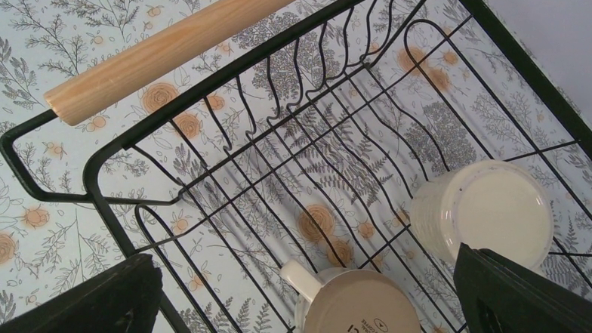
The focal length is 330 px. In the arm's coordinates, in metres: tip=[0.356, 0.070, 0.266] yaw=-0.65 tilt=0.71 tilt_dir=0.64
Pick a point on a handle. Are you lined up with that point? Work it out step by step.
Handle: pixel (112, 80)
Where the gripper would land if lowered vertically: (262, 242)
Offset right in the image ≈ -0.084 m
Offset up in the image ≈ 0.079 m
Image right, in the arm's axes = (cos(yaw), sin(yaw)) = (cos(-0.65), sin(-0.65)) = (0.796, -0.605)
Image up, in the arm's axes = (-sin(yaw), cos(yaw)) = (0.605, 0.796)
Move = offset right × image right + offset up × image up = -0.084 × (0.796, -0.605) + 0.079 × (0.605, 0.796) = (-0.019, 0.114) m
New position = tip + move = (0.356, 0.070) + (-0.019, 0.114) = (0.337, 0.184) m
Distance to move = √((-0.019)² + 0.114²) = 0.116 m
Lined up (within 0.02 m)? 0.116 ≥ 0.02, so no
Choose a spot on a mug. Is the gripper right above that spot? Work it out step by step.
Mug: pixel (481, 208)
Where the gripper would land if lowered vertically: (262, 242)
Offset right in the image ≈ 0.173 m
Offset up in the image ≈ 0.030 m
Image right, in the arm's axes = (cos(yaw), sin(yaw)) = (cos(-0.65), sin(-0.65)) = (0.796, -0.605)
Image up, in the arm's axes = (-sin(yaw), cos(yaw)) = (0.605, 0.796)
Move = offset right × image right + offset up × image up = 0.173 × (0.796, -0.605) + 0.030 × (0.605, 0.796) = (0.156, -0.081) m
New position = tip + move = (0.356, 0.070) + (0.156, -0.081) = (0.512, -0.011) m
Distance to move = √(0.156² + (-0.081)²) = 0.176 m
Lined up (within 0.02 m)? 0.176 ≥ 0.02, so no
